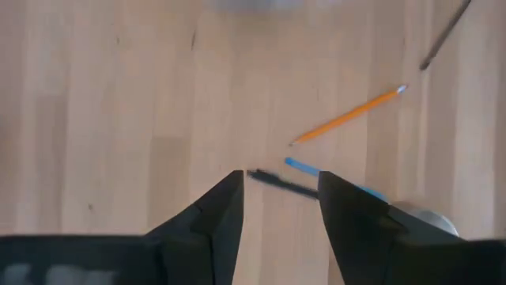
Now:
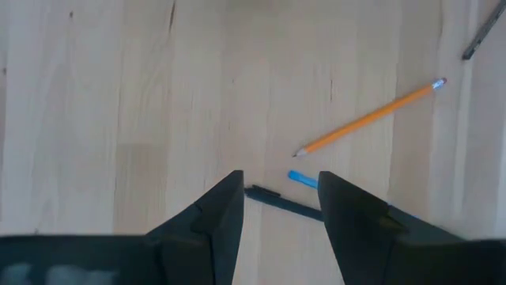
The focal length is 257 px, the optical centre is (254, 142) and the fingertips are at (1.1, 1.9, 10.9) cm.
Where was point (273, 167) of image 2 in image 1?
[273, 154]
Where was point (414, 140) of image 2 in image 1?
[385, 134]
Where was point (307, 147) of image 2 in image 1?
[300, 139]
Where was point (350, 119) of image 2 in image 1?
[333, 116]
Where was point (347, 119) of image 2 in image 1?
[330, 117]
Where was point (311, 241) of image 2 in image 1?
[305, 218]
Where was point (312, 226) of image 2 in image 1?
[305, 204]
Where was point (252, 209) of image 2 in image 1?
[256, 190]
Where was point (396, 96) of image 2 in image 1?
[368, 98]
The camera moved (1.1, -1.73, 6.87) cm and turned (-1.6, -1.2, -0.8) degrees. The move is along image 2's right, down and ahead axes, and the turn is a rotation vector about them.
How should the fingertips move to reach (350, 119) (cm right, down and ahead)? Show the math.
In image 1: (333, 116)
Lens distortion: small, but the point shifts too little to triangulate reliably
Depth ~ 27.1 cm
Right of the camera = (x - centre x) * depth / focal length = (350 - 254) * 27.1 / 257 = 10.1 cm
Down from the camera = (y - centre y) * depth / focal length = (119 - 142) * 27.1 / 257 = -2.4 cm
From the fingertips = (right, down, depth) - fingertips = (10.1, -2.4, 27.1) - (1.1, 1.9, 10.9) = (9.0, -4.3, 16.2) cm
Would the fingertips close on that exact spot? no
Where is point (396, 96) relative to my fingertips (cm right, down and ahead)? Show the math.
In image 1: (368, 98)
Lens distortion: small
With the camera's turn undone = (368, 98) rotated by (1.6, 1.2, 0.8) degrees = (376, 92)
Disparity in x = 376 - 396 = -20 px
Pixels from centre = 376 - 254 = 122 px
Depth = (focal length * move right - pixels from centre * move ahead) / disparity = (257 * 1.1 - 122 * 6.87) / (-20) = (282.7 - 838.14) / (-20) = -555.44 / (-20) = 27.8 cm
Right of the camera ~ 15.5 cm
Down from the camera ~ -4.9 cm
From the fingertips = (right, down, depth) - fingertips = (15.5, -4.9, 27.8) - (1.1, 1.9, 10.9) = (14.4, -6.8, 16.9) cm
Would the fingertips close on that exact spot? no
